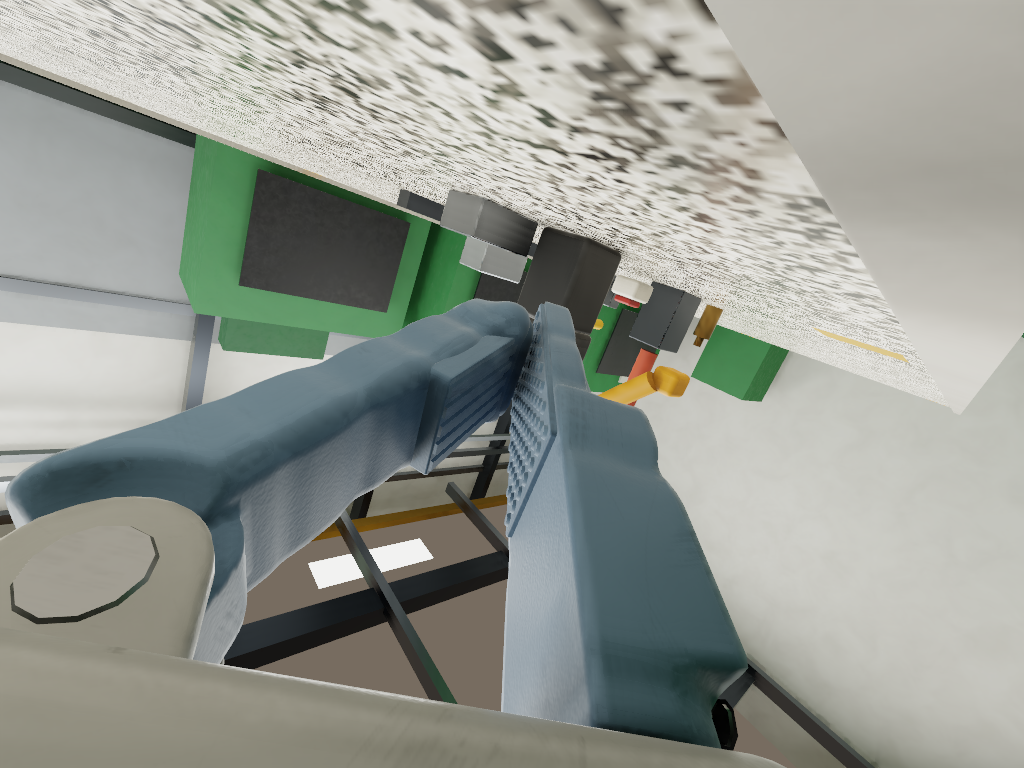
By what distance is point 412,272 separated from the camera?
308.6 centimetres

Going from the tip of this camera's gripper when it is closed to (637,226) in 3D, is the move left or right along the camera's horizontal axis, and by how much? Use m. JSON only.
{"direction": "right", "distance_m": 0.055}

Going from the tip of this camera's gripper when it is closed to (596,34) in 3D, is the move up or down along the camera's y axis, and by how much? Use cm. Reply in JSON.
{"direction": "up", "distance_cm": 3.6}

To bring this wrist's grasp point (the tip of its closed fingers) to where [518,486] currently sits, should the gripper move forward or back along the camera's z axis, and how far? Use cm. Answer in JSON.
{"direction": "back", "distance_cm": 5.0}

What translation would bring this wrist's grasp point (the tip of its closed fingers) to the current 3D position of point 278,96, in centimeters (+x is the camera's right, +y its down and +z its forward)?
(-11.7, -12.5, 6.5)

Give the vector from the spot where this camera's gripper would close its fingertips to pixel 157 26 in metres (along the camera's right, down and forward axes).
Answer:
(-0.131, -0.114, 0.011)

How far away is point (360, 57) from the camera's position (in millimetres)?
108

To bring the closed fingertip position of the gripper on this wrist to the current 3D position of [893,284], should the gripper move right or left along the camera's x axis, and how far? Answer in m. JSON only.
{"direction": "right", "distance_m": 0.061}

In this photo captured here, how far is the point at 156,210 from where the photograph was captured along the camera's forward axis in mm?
3508

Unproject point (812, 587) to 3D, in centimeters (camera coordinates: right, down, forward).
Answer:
(350.8, 237.6, 504.8)

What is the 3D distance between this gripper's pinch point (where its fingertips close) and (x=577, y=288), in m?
0.21

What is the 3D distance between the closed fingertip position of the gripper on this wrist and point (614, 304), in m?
0.75

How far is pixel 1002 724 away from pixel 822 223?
6670 millimetres

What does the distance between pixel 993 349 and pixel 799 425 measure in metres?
6.16

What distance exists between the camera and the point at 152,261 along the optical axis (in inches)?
142.83

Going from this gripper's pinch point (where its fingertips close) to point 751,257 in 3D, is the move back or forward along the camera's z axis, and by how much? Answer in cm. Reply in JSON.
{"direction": "forward", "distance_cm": 3.5}

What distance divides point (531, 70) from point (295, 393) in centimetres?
7.1

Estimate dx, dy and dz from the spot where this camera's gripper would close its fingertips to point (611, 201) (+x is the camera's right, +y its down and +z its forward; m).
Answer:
(0.035, -0.058, 0.025)

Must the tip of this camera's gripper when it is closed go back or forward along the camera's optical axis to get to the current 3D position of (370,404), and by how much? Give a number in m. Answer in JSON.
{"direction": "back", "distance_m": 0.068}

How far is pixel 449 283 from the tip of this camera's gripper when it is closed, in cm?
300.4
